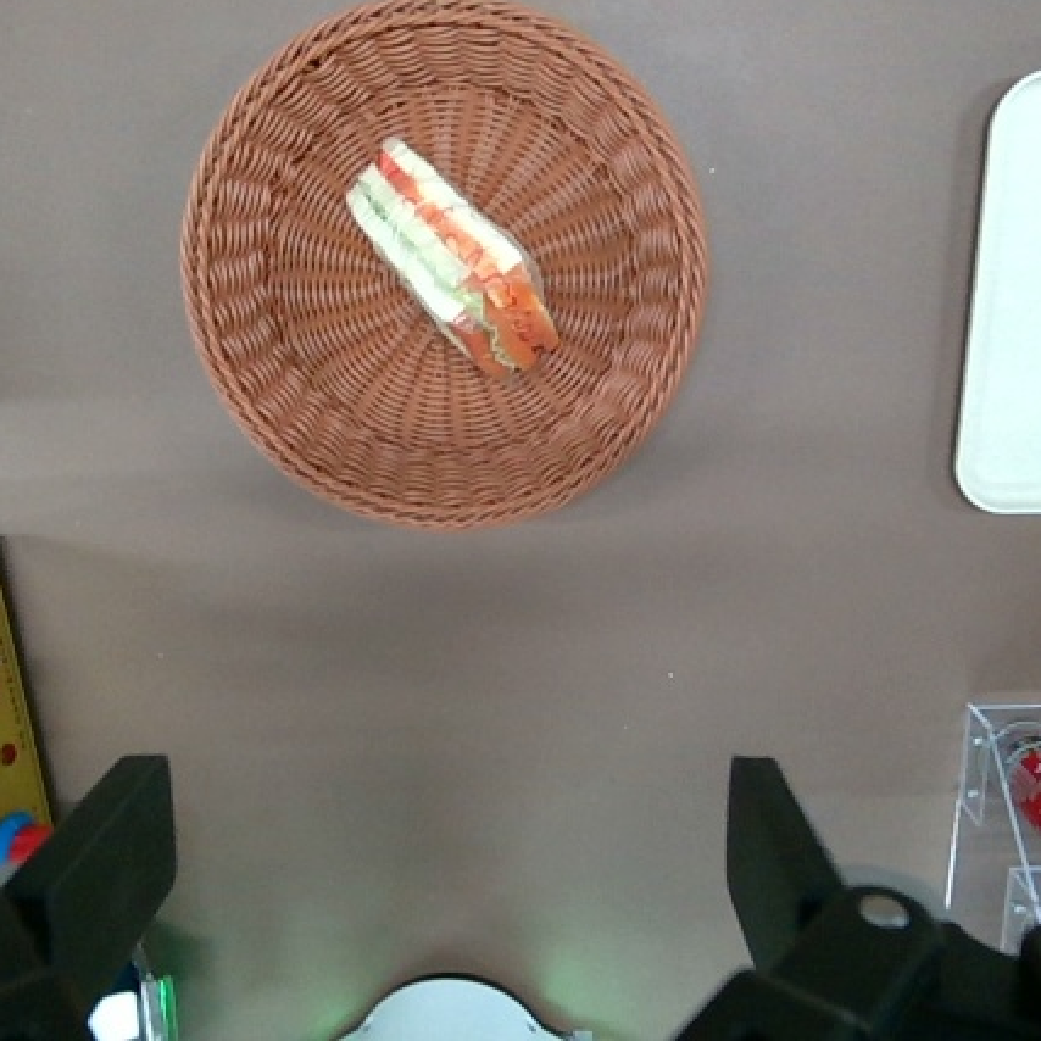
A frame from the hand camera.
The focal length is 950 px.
Operator: Taking the basket located at (269, 359) as the fixed target, in which direction, right or left, must the sandwich located at (449, 262) travel within the frame?
Robot: left
Operator: Would you say the basket located at (269, 359) is narrower than 19 centimetres? True or false?
Robot: false
